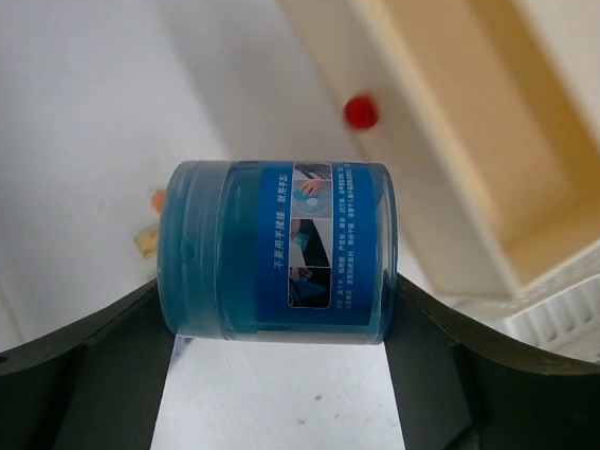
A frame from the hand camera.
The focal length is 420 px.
How far apart are the point at (464,209) and the point at (352,11) in real space, point to point? Answer: 10.3 cm.
I'd like the distance from the camera to the point at (126,382). Answer: 9.9 cm.
How far are the point at (433,151) and the point at (495,406) from each other? Answer: 13.9 cm.
hey which is further back, the point at (229,262) or the point at (433,151) Answer: The point at (433,151).
Give me the range from the camera to the point at (352,11). Answer: 19.1 cm.
In this picture, how far from the camera is the point at (495,406)? Answer: 6.4 cm.
Along the viewing direction, how far away is the point at (464,209)? Answer: 18.3 cm.
Report the depth value at the point at (520,231). Answer: 26.5 cm.
